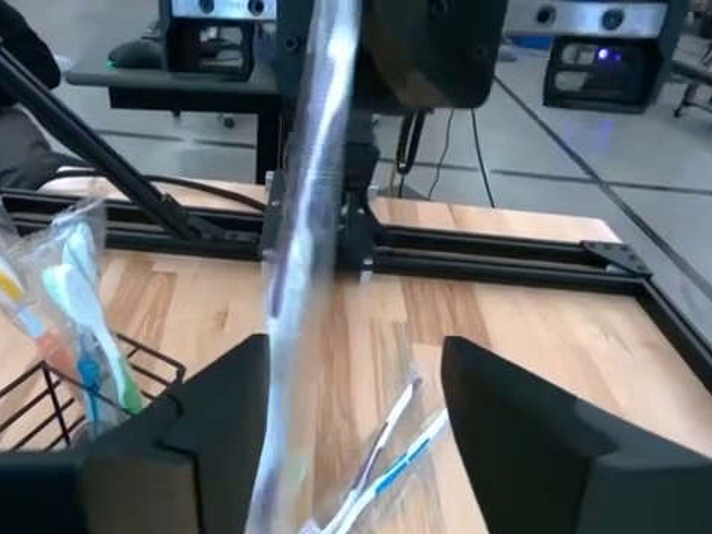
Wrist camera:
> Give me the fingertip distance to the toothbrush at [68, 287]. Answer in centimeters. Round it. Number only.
15
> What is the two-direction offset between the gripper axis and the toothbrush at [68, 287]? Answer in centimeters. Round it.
left 11, down 2
